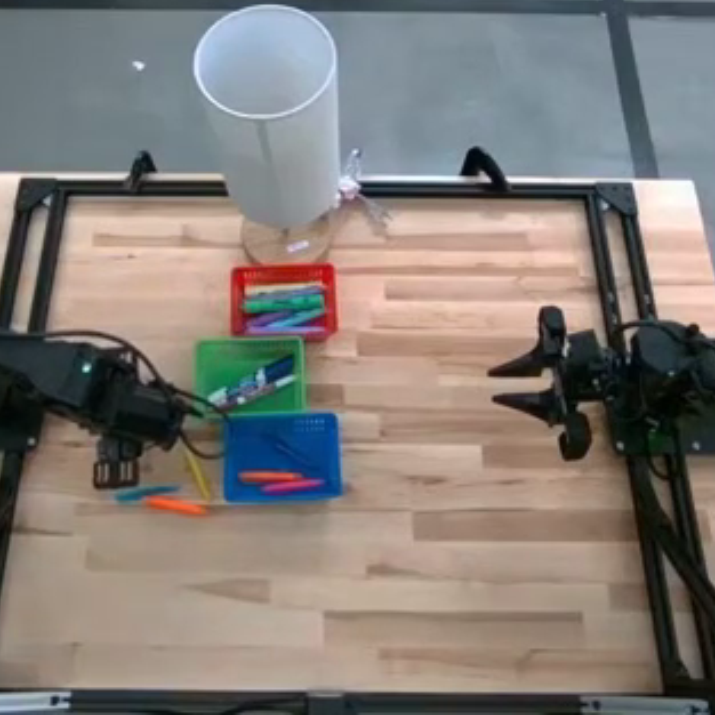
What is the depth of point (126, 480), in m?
0.892
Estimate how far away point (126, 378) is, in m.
0.812
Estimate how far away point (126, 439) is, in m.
0.921
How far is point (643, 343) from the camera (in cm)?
79.1
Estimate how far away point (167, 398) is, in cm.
82.1
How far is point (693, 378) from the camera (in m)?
0.828
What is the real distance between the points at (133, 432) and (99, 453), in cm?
15.3
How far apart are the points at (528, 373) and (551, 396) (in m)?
0.071
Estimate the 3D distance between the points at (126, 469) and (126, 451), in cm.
2.8
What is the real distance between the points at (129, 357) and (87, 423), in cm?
18.6
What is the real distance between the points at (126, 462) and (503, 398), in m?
0.468
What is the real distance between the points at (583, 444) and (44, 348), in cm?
59.4
